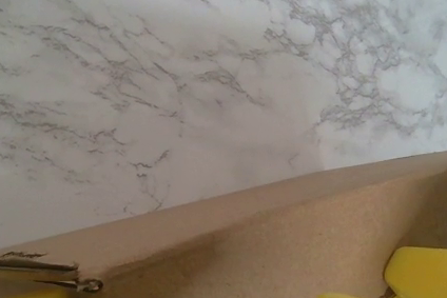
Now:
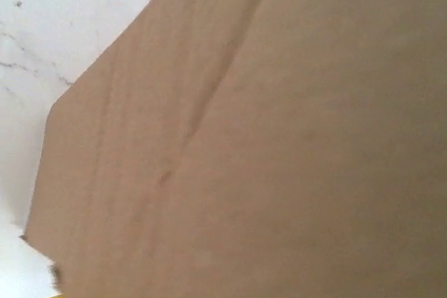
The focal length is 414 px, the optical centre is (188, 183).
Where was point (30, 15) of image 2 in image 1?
out of view
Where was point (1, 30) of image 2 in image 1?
out of view
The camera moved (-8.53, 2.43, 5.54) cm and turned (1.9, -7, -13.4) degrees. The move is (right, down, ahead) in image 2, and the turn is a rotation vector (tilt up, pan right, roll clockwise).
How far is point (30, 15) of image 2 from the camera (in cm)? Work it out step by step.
In image 1: out of view, so can't triangulate
Depth ≈ 14.1 cm
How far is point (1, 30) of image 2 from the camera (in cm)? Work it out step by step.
In image 1: out of view, so can't triangulate
Depth ≈ 13.7 cm
